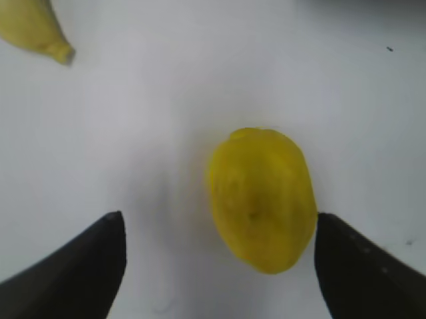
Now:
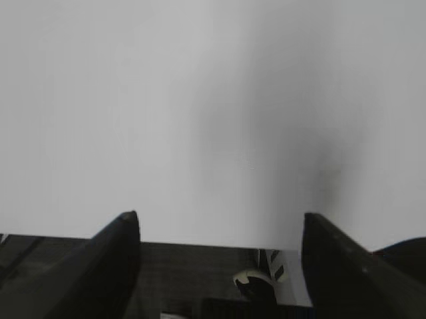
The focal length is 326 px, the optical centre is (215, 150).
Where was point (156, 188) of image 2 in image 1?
out of view
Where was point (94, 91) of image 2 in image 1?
out of view
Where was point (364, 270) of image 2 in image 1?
on the gripper
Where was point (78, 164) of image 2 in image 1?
out of view
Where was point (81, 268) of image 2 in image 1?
on the gripper
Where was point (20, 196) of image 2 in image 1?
out of view
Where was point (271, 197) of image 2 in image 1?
out of view
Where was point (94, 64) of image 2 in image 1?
out of view
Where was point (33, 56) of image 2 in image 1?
out of view
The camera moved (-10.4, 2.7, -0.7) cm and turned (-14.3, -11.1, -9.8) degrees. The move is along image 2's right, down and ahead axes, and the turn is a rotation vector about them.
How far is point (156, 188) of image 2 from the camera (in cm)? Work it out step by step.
In image 1: out of view, so can't triangulate
Estimated depth ≈ 28.5 cm
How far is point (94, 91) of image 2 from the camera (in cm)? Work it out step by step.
In image 1: out of view, so can't triangulate
Estimated depth ≈ 26.2 cm
